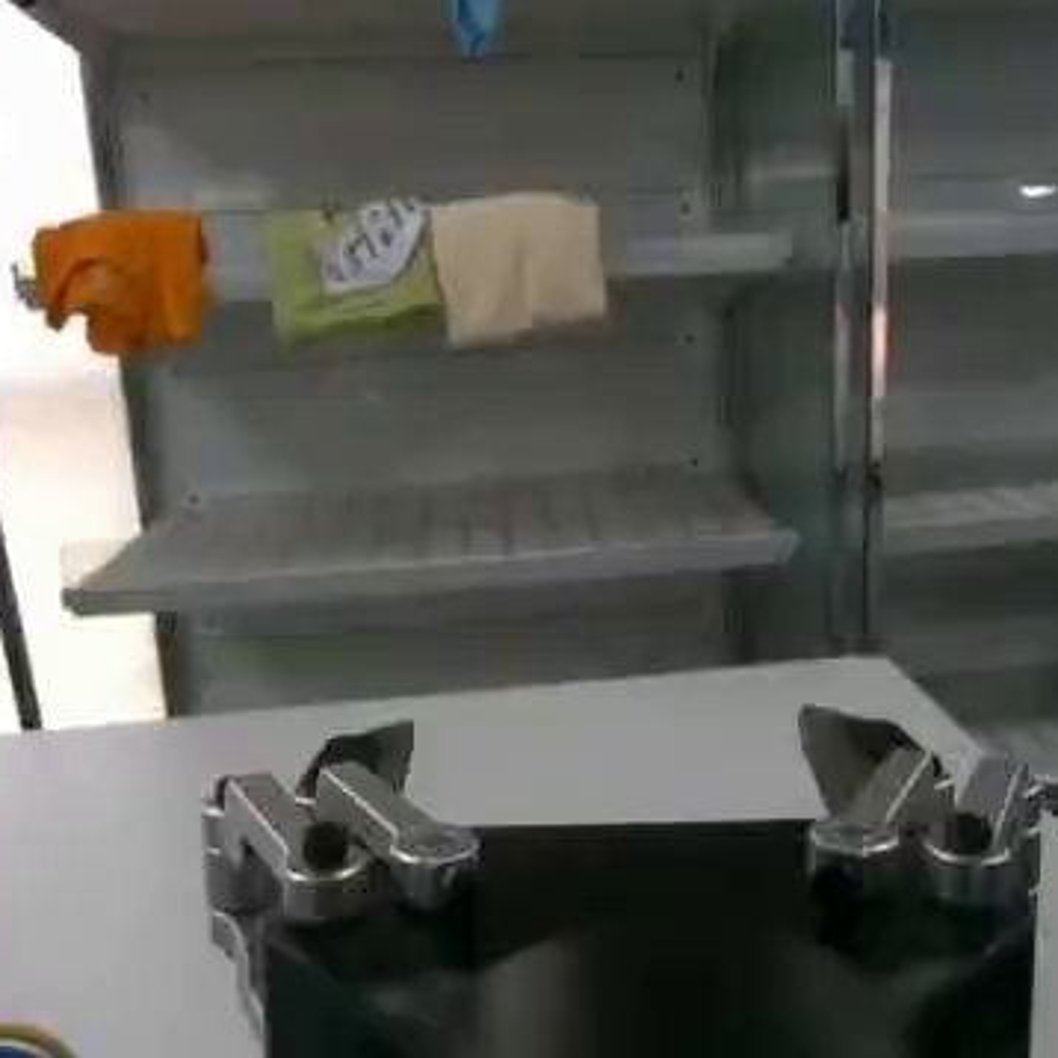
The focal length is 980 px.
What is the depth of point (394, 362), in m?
1.508
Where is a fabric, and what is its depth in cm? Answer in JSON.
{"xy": [122, 258], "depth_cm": 108.4}
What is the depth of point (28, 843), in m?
0.525
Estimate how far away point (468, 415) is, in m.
1.539
